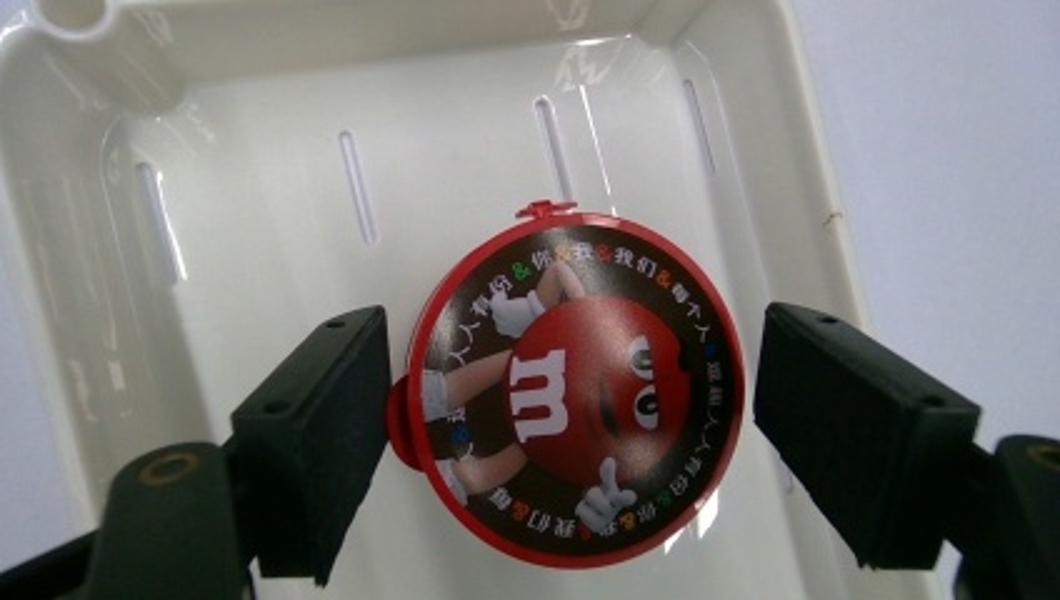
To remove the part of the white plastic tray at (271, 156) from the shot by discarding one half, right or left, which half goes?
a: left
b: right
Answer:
a: left
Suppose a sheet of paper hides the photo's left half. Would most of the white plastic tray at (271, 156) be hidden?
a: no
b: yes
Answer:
b: yes
